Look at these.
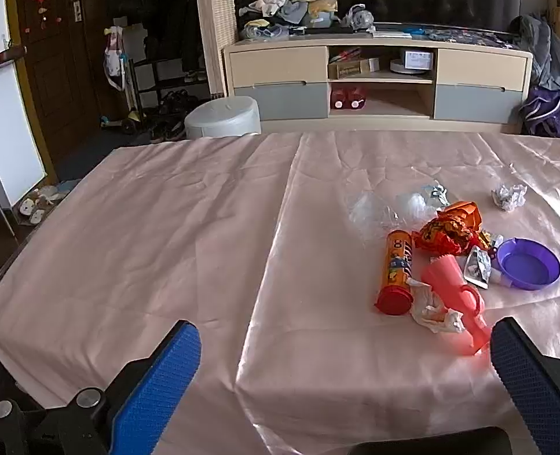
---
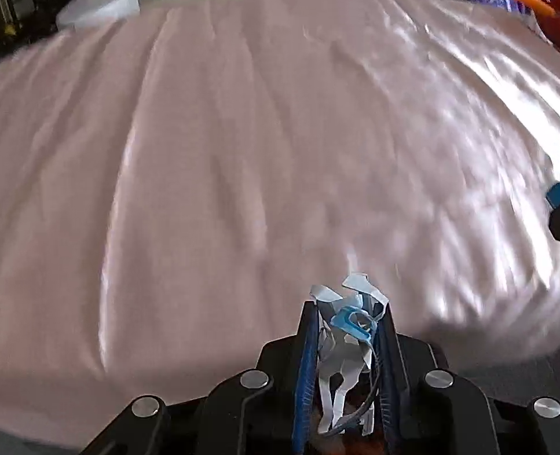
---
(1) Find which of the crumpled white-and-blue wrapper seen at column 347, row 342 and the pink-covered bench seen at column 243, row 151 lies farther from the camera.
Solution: The pink-covered bench.
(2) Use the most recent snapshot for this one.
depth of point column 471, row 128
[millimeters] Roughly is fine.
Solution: 294 millimetres.
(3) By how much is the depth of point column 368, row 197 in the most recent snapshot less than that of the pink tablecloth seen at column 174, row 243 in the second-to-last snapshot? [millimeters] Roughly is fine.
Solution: 177 millimetres.
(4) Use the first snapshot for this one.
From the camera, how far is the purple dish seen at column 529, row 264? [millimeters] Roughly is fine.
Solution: 318 millimetres.
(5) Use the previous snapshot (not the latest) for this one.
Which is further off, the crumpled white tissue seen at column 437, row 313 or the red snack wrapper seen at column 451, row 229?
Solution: The red snack wrapper.
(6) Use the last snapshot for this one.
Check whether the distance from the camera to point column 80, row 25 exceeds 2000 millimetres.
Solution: No.
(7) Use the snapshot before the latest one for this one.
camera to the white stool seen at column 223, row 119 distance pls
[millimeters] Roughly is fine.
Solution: 1320 millimetres.
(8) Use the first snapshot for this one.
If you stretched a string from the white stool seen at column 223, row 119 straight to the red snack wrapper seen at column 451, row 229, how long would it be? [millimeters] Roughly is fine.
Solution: 1156 millimetres.
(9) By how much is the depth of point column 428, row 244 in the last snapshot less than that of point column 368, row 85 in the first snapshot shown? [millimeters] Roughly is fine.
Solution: 1468 millimetres.
